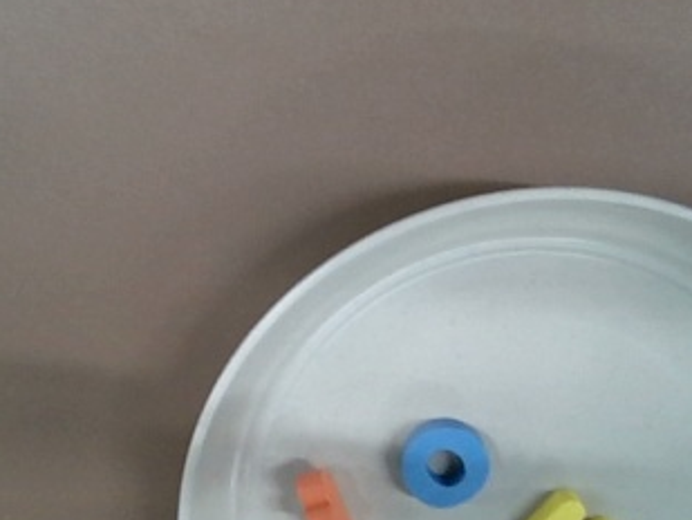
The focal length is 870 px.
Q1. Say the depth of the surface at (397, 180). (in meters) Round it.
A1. about 0.24 meters

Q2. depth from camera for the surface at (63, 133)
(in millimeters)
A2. about 240 millimeters

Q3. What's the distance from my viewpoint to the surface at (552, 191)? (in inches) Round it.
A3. about 8 inches

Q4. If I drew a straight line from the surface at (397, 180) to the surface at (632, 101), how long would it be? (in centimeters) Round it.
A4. about 7 centimeters

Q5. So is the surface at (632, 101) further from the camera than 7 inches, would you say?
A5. yep

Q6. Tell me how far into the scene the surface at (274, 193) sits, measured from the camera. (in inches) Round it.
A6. about 10 inches

